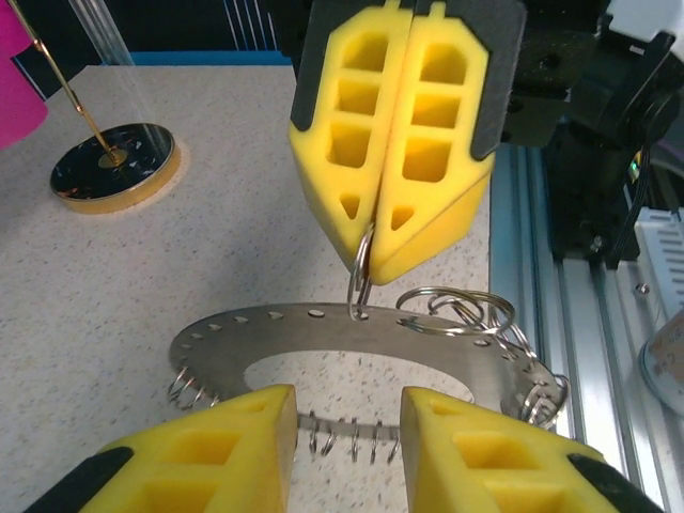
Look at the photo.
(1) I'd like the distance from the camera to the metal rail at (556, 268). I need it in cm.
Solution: about 37.1 cm
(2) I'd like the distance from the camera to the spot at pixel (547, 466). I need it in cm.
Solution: about 6.0 cm
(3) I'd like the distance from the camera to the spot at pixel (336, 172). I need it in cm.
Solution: about 10.0 cm
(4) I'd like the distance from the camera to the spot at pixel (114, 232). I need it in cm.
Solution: about 45.9 cm
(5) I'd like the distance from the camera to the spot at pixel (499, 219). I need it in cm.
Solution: about 41.1 cm
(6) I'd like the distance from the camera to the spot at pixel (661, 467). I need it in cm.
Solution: about 26.2 cm
